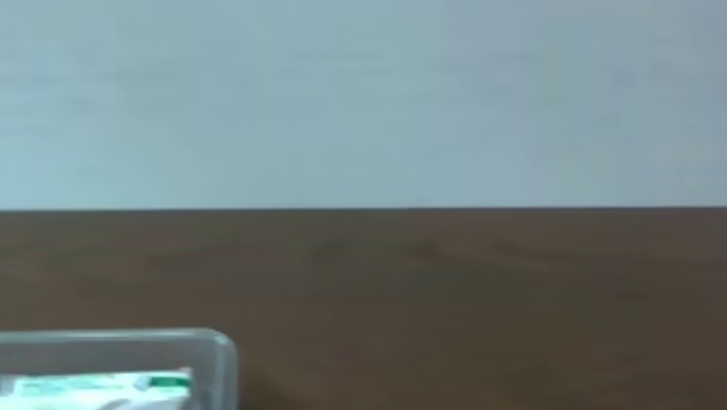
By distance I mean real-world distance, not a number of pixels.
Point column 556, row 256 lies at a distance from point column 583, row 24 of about 21 cm.
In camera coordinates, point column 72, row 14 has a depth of 53 cm.
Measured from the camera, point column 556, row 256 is 58 cm away.
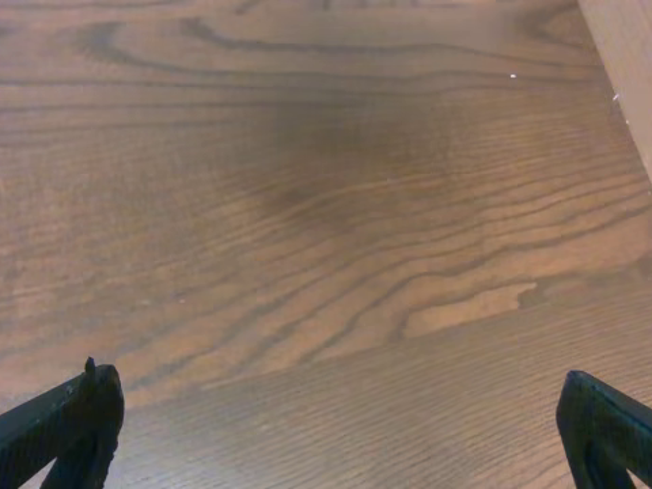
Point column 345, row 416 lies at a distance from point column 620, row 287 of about 26 cm.
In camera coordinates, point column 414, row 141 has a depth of 37 cm.
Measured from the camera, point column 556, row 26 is 43 cm away.
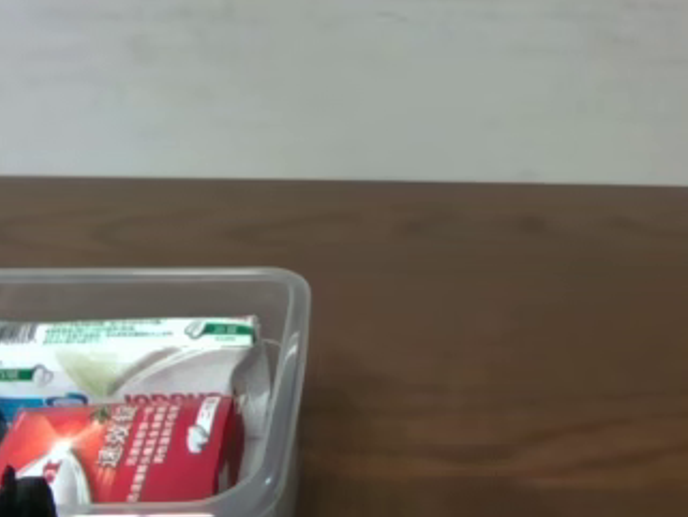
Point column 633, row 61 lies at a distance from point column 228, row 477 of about 47 cm.
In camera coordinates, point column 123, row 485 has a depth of 23 cm.
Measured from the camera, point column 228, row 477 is 24 cm away.
